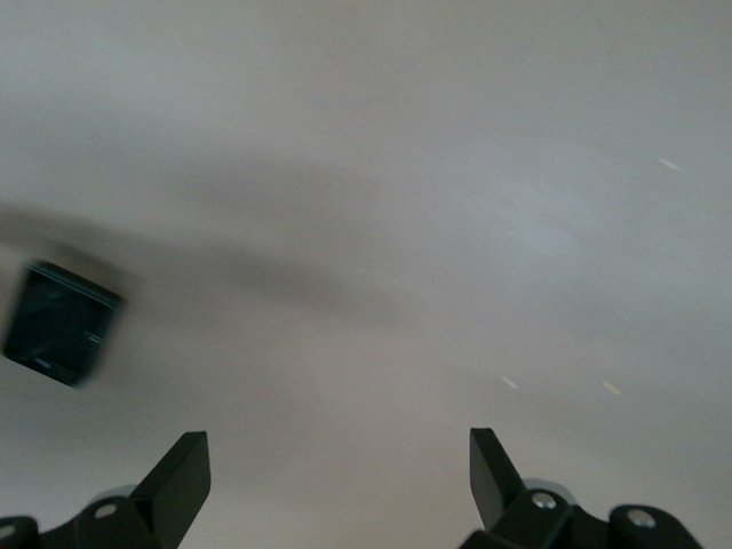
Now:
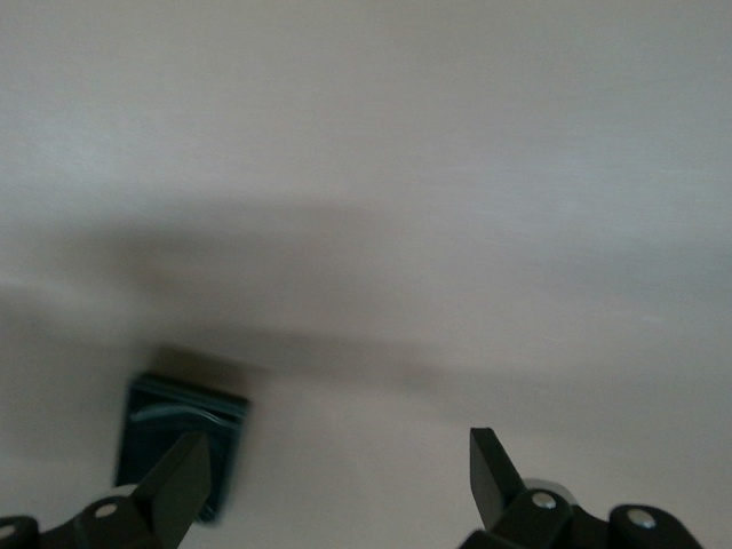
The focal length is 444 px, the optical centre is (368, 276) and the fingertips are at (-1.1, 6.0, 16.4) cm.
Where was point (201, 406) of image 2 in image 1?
[85, 295]
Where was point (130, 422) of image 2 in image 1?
[24, 298]
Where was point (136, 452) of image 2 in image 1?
[25, 321]
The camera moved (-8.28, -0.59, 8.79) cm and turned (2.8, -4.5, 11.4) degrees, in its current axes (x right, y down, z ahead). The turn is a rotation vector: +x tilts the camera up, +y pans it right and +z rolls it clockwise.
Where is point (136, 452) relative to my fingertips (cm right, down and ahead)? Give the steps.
Same point in image 1: (25, 321)
Lens distortion: small
With the camera's turn undone = (25, 321) rotated by (-2.8, 4.5, -11.4) degrees = (91, 401)
Disparity in y = 401 - 452 = -51 px
Pixels from centre = 401 - 276 = 125 px
Depth = (focal length * move down - pixels from centre * move ahead) / disparity = (444 * (-0.59) - 125 * 8.79) / (-51) = (-261.96 - 1098.75) / (-51) = -1360.71 / (-51) = 26.7 cm
Right of the camera ~ -14.1 cm
Down from the camera ~ 10.7 cm
From the fingertips = (right, down, depth) - fingertips = (-14.1, 10.7, 26.7) - (-1.1, 6.0, 16.4) = (-13.0, 4.7, 10.3) cm
Would the fingertips close on that exact spot? no
